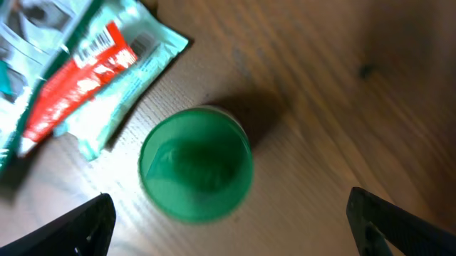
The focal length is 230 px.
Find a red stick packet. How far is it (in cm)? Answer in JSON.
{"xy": [103, 59], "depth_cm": 16.5}
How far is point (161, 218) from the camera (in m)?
0.22
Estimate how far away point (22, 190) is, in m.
0.22
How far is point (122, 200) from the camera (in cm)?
22.2
